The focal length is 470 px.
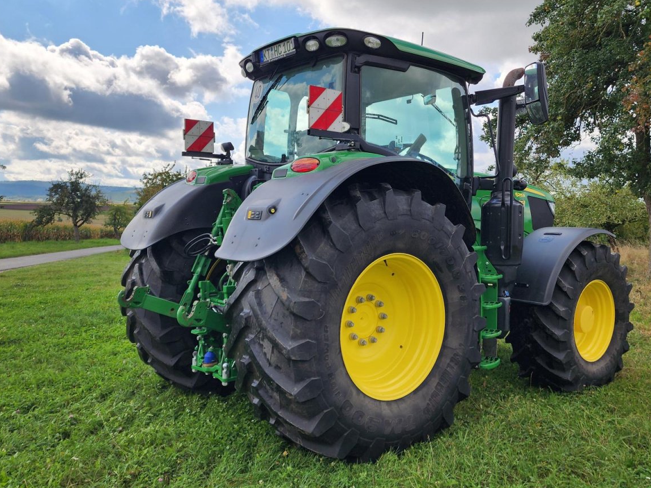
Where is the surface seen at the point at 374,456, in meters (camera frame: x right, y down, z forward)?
(0.24, 1.06, 2.33)

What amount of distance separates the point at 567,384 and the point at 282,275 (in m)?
2.36

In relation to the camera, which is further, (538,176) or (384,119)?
(538,176)

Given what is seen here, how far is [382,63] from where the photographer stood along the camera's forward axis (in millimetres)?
2923

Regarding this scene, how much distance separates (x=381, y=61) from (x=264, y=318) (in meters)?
1.76

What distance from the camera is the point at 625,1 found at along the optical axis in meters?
7.02

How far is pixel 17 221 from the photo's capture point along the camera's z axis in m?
33.0

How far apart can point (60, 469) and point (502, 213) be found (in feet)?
10.2

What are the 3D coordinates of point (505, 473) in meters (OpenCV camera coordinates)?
(0.87, 1.10, 2.24)

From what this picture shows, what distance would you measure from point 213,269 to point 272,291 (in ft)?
3.46

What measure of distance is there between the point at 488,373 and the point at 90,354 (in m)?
3.57

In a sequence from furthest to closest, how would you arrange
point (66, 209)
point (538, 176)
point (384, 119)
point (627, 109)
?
point (66, 209)
point (538, 176)
point (627, 109)
point (384, 119)

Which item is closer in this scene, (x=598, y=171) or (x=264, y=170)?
(x=264, y=170)

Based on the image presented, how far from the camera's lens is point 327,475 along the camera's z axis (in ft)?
7.35

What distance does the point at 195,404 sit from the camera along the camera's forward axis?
308 cm

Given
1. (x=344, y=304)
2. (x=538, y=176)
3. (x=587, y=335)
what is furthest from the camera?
(x=538, y=176)

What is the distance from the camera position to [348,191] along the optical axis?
245 centimetres

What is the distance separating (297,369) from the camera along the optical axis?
6.91 feet

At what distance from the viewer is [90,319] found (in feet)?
19.8

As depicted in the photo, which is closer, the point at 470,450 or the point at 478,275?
the point at 470,450

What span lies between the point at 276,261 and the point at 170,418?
1362 mm

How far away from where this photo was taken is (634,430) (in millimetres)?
2619

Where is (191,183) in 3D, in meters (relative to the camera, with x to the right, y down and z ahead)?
(-0.94, -0.43, 3.38)
